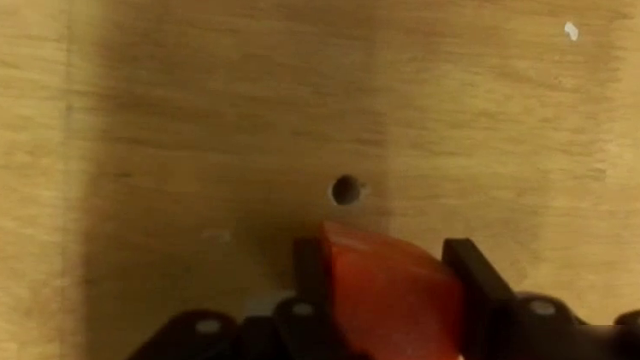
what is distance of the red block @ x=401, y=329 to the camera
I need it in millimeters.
153
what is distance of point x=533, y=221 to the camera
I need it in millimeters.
209
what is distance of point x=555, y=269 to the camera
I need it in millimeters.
214
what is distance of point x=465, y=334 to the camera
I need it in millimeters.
157
